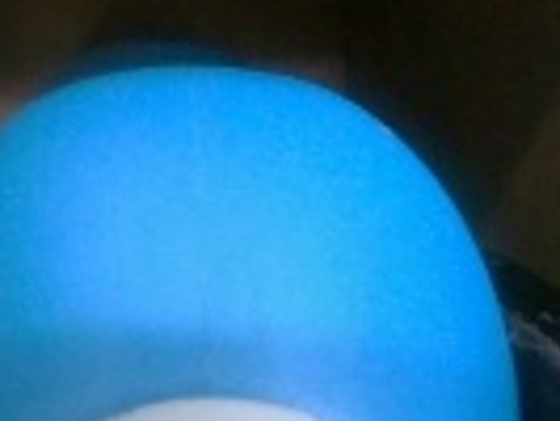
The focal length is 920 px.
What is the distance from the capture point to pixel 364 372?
0.075 m

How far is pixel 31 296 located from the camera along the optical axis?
0.234ft

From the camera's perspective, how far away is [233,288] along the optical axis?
7.3 cm

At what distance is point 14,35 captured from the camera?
0.215 metres

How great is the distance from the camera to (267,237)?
76 mm

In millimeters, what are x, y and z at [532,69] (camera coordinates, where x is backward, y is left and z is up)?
(-118, -29, 17)

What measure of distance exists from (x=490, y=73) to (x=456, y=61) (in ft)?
0.044

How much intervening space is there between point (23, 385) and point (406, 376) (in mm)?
31

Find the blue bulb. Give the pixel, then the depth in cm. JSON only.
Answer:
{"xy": [191, 347], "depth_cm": 7.1}

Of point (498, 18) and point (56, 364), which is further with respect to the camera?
point (498, 18)

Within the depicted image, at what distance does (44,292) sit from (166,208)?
1.2 centimetres

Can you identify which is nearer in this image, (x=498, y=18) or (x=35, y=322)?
(x=35, y=322)

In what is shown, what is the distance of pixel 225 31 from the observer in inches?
8.70

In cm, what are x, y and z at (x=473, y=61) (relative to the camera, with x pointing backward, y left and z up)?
(-13.9, -2.6, 2.1)

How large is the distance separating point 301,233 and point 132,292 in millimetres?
15

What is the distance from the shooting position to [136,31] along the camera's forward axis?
21.9 cm

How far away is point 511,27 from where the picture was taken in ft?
0.407
